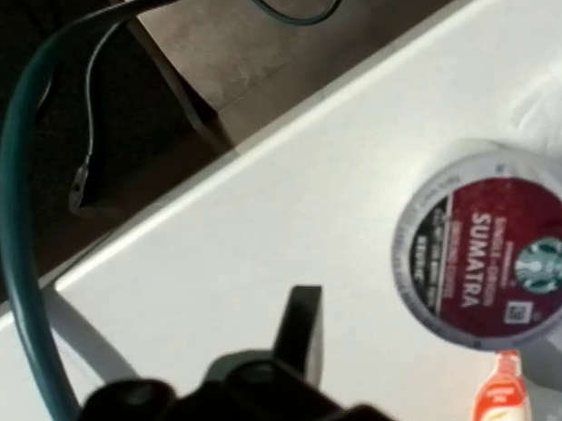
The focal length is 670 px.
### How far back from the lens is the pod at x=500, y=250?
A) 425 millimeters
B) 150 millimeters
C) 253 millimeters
B

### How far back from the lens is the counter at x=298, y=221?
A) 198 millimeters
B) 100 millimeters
A

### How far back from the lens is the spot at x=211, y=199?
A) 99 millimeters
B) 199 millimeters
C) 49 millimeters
B

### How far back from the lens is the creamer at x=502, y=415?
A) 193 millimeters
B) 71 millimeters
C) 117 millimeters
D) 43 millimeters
A

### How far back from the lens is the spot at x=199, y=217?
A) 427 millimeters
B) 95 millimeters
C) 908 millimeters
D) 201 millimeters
D

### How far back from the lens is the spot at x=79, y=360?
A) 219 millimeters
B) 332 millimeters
A

